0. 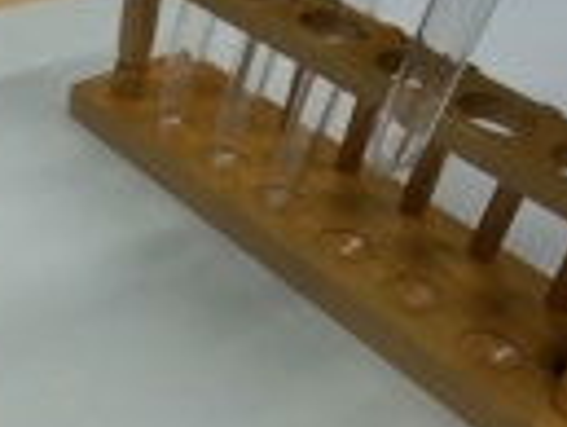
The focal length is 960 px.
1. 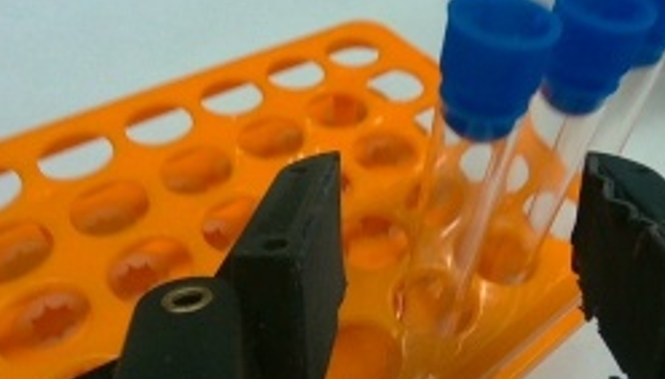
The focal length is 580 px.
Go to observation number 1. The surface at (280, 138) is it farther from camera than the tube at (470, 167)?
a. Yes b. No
a
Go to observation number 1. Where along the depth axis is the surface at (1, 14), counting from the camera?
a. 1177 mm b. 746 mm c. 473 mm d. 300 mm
d
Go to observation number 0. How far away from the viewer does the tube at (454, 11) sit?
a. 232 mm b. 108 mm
a
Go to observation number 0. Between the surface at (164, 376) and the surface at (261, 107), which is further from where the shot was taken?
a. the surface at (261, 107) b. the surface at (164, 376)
a
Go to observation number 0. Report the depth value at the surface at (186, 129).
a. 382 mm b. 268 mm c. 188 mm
a
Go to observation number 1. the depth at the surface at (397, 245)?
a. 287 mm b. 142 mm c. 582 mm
b
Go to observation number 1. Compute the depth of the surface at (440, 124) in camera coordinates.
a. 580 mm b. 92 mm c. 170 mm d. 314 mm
b
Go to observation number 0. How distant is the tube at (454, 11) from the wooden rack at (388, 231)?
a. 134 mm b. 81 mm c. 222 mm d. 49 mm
a
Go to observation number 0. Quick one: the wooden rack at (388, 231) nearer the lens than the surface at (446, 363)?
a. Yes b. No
b
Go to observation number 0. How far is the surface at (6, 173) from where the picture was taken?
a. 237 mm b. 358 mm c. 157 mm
b
